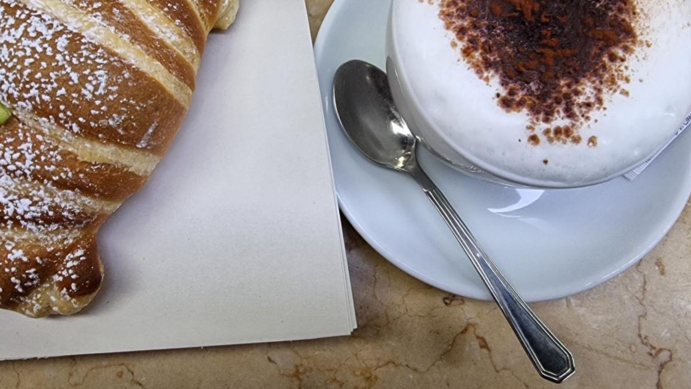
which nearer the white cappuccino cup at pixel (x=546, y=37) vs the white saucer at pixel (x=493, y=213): the white cappuccino cup
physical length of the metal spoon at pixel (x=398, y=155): 14 cm
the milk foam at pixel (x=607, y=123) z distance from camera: 25 cm
